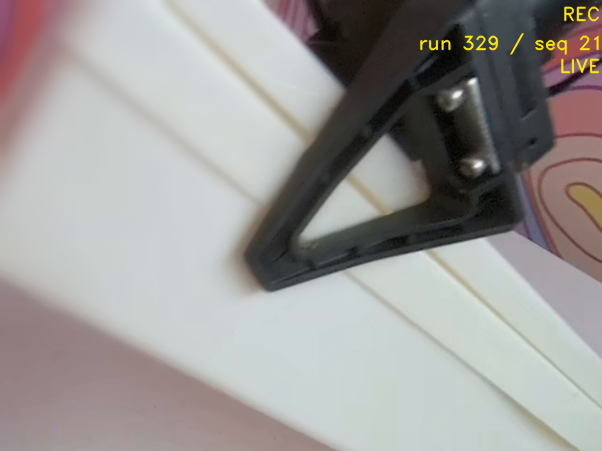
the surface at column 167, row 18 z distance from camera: 142 millimeters
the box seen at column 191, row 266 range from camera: 163 millimeters
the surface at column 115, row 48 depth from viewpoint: 137 millimeters
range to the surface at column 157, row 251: 157 millimeters
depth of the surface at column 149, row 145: 149 millimeters
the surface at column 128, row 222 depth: 151 millimeters
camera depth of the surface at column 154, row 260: 157 millimeters
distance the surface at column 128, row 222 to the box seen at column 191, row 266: 23 millimeters
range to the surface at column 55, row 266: 146 millimeters
